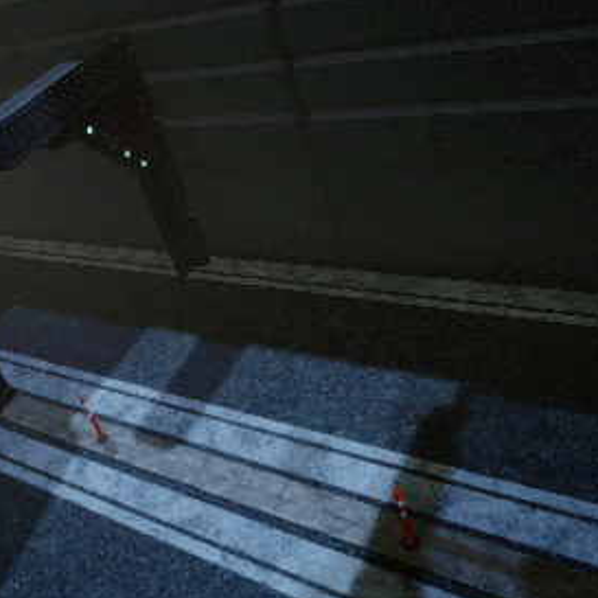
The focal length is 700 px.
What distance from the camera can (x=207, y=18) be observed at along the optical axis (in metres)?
10.5

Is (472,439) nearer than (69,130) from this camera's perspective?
Yes

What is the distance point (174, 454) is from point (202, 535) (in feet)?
4.71

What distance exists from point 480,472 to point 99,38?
8.73 m

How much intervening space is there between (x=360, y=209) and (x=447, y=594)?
5.98m

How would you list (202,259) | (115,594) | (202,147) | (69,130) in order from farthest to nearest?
(202,259) → (202,147) → (69,130) → (115,594)

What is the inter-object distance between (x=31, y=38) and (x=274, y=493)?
30.4ft

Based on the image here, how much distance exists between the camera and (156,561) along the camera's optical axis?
9.20 metres

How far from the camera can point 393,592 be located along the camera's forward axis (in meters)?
8.43

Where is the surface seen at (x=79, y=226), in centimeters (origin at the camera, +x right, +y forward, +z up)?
(-520, 1587, 170)

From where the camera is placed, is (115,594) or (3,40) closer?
(115,594)

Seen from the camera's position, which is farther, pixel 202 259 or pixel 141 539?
pixel 202 259

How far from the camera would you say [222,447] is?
10445 mm

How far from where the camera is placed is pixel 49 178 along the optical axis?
1517 centimetres

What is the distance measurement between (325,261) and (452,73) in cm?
460

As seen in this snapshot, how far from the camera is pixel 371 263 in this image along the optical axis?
1297cm

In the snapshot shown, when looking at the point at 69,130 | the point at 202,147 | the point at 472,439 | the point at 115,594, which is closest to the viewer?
the point at 115,594

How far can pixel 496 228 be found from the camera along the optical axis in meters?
11.4

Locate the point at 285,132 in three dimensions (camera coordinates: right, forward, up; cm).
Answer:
(-26, 1141, 275)

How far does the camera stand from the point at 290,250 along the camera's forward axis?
44.3 ft

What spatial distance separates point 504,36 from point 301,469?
6185mm

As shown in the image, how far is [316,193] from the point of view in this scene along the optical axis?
1231cm

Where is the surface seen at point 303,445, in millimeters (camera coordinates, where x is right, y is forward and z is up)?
(-41, 10170, -1947)
